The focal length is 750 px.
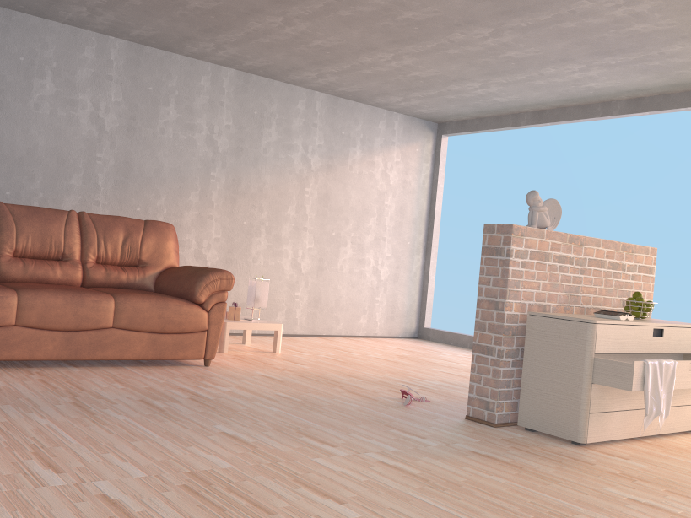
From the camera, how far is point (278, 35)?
5.73m

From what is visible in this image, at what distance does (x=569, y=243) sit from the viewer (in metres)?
4.18

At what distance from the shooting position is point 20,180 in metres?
5.85

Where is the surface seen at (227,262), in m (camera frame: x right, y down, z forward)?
(-1.10, 0.04, 6.99)

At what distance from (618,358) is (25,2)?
15.7 feet

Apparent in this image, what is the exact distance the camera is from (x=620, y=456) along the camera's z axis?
346 centimetres

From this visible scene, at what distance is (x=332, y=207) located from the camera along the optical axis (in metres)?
7.70

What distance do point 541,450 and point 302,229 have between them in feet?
14.5

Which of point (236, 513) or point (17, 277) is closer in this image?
point (236, 513)

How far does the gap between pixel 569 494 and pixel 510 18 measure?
3.25m

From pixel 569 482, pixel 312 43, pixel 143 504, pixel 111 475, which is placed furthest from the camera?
pixel 312 43

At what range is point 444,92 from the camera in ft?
23.1

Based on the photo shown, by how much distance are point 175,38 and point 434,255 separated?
12.6ft

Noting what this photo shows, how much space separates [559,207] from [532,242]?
1.11 ft

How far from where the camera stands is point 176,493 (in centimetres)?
236

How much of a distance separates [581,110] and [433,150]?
1.95 meters

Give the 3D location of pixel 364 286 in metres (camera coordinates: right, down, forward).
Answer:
(0.21, 0.29, 8.01)

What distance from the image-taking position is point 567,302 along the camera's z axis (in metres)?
4.20

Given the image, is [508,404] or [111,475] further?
[508,404]

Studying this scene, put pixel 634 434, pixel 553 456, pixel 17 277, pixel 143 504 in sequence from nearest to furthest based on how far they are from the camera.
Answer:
pixel 143 504, pixel 553 456, pixel 634 434, pixel 17 277

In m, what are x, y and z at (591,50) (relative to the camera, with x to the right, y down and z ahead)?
(1.78, -1.51, 5.36)

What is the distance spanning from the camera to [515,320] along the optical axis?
12.9 feet

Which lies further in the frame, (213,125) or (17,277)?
(213,125)
